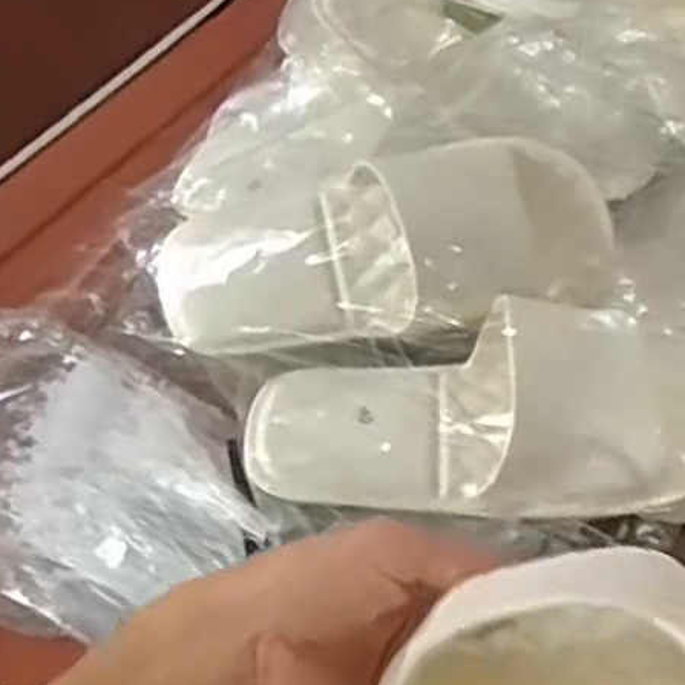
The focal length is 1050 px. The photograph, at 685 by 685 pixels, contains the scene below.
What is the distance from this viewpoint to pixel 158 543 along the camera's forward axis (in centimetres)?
51.1

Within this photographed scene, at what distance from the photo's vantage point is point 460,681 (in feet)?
1.111

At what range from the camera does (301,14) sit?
2.188ft

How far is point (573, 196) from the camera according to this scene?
54.2 cm

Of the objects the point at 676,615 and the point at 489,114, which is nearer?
the point at 676,615

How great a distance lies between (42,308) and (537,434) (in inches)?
11.88

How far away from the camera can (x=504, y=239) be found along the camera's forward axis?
1.677 feet

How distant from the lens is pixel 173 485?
1.679 ft

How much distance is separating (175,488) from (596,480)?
0.652 ft

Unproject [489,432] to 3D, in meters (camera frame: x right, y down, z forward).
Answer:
(0.068, 0.042, 0.484)

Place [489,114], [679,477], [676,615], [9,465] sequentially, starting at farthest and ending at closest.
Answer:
[489,114] → [9,465] → [679,477] → [676,615]

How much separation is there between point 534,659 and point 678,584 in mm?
54

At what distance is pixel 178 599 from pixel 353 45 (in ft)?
1.316

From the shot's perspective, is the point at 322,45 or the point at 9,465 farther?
the point at 322,45

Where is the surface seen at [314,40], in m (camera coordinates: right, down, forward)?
(-0.017, -0.189, 0.659)

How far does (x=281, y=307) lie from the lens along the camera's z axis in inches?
21.21

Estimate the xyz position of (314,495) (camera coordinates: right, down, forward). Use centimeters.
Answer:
(-1.3, 7.1, 49.0)

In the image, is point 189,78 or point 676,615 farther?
point 189,78

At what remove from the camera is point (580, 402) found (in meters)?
0.470

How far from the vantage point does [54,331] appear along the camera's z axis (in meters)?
0.594

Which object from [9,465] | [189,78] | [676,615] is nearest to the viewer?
[676,615]

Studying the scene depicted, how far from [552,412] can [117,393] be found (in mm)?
221

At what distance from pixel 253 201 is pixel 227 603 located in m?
0.329
